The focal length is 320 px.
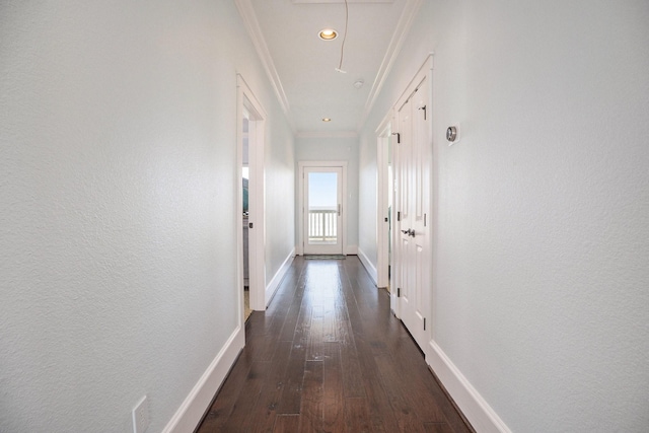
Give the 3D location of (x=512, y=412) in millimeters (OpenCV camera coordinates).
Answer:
(756, 787, 1268)

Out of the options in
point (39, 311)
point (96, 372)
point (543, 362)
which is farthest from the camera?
point (543, 362)

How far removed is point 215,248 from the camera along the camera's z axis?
1.98 m

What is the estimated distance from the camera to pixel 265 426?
1590 millimetres

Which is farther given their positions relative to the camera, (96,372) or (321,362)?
(321,362)

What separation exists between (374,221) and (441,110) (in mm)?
2769

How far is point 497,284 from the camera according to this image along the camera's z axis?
4.56ft

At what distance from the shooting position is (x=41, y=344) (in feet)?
2.44

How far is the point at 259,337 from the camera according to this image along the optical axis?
105 inches

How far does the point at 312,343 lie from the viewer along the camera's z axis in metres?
2.54

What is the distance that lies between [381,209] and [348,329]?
74.4 inches

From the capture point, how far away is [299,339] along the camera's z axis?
2.62 meters

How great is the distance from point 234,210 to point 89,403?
1.60 meters

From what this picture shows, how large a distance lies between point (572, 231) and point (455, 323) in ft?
3.39

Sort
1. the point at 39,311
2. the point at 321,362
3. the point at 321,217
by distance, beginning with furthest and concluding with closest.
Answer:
the point at 321,217
the point at 321,362
the point at 39,311

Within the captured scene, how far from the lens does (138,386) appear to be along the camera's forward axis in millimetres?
1114

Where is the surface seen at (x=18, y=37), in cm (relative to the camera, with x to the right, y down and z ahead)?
(-67, -40, 70)

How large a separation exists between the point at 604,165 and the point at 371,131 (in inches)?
168

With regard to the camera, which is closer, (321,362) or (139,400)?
(139,400)

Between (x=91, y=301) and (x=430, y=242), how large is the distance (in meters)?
1.89

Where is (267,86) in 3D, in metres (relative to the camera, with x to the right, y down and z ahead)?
(-0.67, -1.52, 3.70)

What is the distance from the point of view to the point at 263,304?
3.33 m

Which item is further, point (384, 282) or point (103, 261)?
point (384, 282)
